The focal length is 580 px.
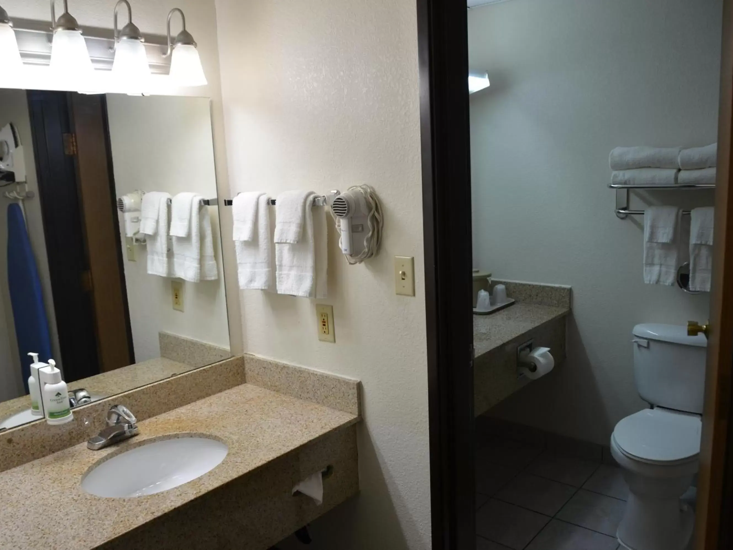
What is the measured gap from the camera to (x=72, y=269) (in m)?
1.79

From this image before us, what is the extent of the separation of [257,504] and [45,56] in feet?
4.51

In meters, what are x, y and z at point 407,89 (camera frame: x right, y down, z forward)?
(0.11, -0.49, 1.55)

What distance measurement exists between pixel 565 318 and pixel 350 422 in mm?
1608

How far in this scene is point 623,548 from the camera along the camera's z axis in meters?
2.35

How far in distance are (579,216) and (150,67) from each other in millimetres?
2046

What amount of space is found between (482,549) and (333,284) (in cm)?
137

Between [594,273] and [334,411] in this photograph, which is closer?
[334,411]

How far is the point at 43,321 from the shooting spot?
1.71 metres

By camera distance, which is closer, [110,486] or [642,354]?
[110,486]

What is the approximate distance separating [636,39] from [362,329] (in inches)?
73.8

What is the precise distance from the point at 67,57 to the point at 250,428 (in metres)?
1.17

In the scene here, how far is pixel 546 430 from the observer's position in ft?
10.4

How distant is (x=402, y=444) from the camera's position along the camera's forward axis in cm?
174

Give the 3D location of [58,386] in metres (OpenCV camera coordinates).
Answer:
(-0.86, 0.31, 1.62)

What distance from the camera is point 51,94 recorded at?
1669 millimetres

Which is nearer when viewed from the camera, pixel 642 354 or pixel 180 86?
pixel 180 86

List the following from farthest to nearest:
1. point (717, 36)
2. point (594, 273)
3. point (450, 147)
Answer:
point (594, 273) > point (717, 36) > point (450, 147)

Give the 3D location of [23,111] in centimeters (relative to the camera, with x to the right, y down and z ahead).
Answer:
(-96, -46, 162)

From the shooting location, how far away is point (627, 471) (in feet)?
7.68

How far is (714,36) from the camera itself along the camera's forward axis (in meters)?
2.38

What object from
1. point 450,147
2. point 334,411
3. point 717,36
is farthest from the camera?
point 717,36

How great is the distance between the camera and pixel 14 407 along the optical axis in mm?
1647
